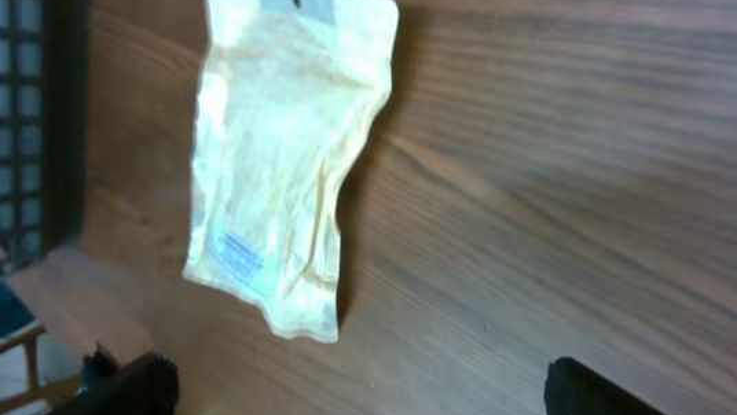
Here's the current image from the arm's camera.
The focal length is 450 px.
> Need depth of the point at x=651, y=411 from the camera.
2.7 inches
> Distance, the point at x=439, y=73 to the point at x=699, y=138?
4.8 inches
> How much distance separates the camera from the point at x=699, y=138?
7.3 inches
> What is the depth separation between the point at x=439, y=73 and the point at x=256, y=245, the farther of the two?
1.9 inches
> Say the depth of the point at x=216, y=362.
15.5 inches
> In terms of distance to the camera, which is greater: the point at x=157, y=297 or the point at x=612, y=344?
The point at x=157, y=297
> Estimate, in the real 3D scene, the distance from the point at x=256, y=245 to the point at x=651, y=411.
9.9 inches
